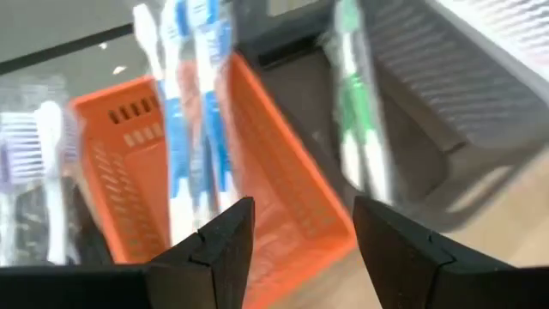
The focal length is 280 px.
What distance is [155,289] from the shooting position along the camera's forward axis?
3.8cm

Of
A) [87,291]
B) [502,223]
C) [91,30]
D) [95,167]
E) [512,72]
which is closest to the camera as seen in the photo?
[87,291]

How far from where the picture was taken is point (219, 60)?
0.18 metres

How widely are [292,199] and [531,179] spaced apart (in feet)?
0.74

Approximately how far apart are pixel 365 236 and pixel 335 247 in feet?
0.20

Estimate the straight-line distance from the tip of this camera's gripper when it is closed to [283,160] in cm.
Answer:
7.8

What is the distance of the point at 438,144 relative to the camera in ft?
0.82

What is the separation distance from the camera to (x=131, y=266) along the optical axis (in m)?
0.04

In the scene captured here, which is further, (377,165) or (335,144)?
(335,144)

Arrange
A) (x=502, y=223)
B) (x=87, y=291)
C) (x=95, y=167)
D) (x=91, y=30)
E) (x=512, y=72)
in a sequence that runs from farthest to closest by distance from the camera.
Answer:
1. (x=91, y=30)
2. (x=502, y=223)
3. (x=512, y=72)
4. (x=95, y=167)
5. (x=87, y=291)

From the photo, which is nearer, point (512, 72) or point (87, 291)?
point (87, 291)

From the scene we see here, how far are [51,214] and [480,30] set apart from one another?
28.0 cm

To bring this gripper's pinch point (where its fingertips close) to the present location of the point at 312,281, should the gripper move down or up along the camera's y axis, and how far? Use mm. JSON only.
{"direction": "down", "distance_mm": 66}

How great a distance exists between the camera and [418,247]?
0.07 metres

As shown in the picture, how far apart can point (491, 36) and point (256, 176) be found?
0.634 feet

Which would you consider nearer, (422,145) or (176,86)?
(176,86)

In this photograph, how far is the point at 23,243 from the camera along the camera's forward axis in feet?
0.40

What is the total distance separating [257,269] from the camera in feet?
0.61

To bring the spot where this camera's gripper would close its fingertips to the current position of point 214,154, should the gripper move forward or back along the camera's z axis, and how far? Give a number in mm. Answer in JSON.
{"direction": "forward", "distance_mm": 53}

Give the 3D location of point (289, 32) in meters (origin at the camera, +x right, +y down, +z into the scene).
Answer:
(0.011, -0.111, 0.246)

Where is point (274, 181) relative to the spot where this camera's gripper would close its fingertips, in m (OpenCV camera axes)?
(-0.012, -0.001, 0.100)

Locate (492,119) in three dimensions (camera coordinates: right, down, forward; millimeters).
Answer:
(168, -29, 213)

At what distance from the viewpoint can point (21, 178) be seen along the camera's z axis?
0.394 ft

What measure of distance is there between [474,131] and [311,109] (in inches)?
5.69

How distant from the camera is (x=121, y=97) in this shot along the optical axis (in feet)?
0.59

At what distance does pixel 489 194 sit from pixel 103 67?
0.31m

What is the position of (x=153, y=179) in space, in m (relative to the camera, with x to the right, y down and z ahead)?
(-0.090, 0.017, 0.204)
